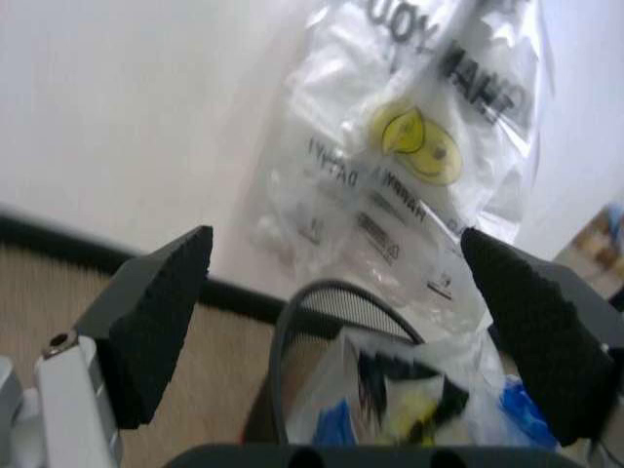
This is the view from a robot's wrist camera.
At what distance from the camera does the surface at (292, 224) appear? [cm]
40.7
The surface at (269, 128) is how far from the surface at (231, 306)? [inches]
11.9
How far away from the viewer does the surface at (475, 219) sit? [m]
0.431
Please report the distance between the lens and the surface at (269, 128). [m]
0.366
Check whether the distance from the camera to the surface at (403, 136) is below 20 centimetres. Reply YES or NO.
NO
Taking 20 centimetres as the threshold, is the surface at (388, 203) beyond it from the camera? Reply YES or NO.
YES
